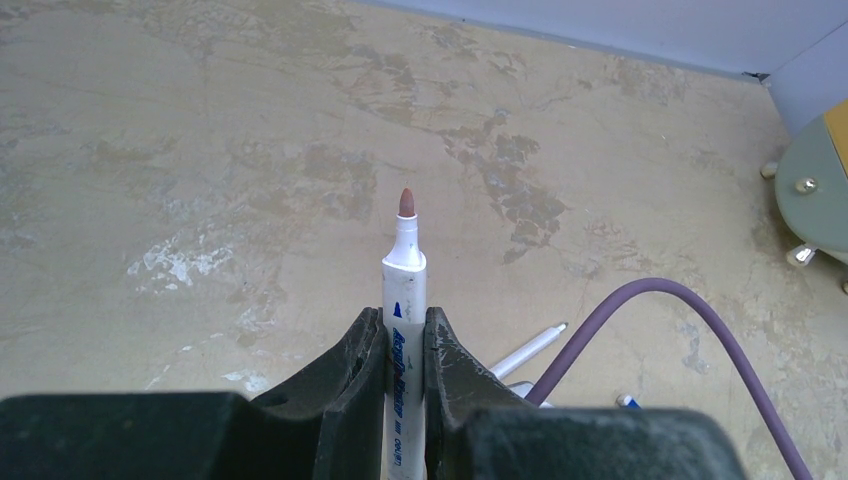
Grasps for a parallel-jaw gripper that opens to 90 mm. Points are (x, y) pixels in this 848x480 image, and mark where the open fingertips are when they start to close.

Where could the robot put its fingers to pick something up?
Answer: [[597, 283], [609, 328]]

